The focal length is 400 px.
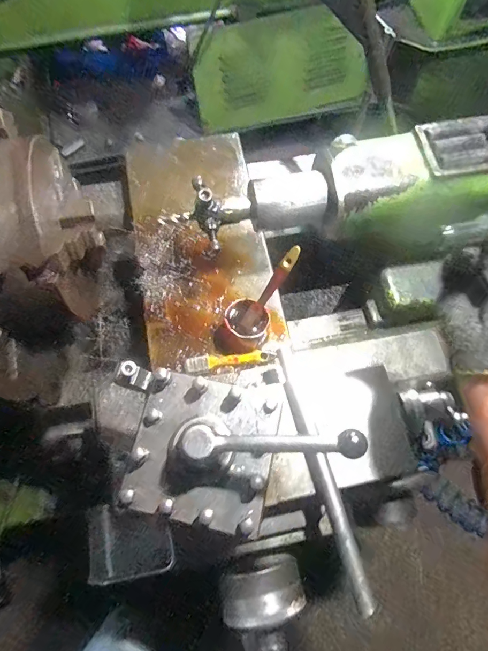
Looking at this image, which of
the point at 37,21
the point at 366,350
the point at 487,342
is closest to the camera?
the point at 487,342

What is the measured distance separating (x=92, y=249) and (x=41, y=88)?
1231mm

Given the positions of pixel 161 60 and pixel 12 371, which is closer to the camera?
pixel 12 371

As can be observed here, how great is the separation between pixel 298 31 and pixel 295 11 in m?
0.055

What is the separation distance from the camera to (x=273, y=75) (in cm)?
141.1

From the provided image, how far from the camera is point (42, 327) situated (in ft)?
1.672

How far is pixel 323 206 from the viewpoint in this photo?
53.7 centimetres

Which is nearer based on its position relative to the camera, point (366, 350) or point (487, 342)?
point (487, 342)

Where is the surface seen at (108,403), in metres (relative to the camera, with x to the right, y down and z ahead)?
(-0.207, 0.119, 0.616)

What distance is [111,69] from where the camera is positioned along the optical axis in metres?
1.506

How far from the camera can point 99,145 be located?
4.933ft

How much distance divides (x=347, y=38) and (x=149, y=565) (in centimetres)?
157.8

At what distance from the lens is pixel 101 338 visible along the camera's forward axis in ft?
2.489

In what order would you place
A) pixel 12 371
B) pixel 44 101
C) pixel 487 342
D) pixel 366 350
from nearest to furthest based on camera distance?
pixel 487 342 < pixel 12 371 < pixel 366 350 < pixel 44 101

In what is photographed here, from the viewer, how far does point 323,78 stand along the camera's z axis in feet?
4.634

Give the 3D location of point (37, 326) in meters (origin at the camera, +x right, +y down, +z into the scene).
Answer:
(-0.257, 0.001, 0.502)

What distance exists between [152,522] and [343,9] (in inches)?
60.85

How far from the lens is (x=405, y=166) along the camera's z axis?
507mm

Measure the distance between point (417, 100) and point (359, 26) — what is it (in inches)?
14.89

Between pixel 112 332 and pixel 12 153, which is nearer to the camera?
pixel 12 153

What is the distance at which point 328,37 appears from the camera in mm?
1337

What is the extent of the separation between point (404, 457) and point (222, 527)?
0.256 meters

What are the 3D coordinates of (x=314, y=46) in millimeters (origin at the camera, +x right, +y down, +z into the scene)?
(237, -930, 1351)
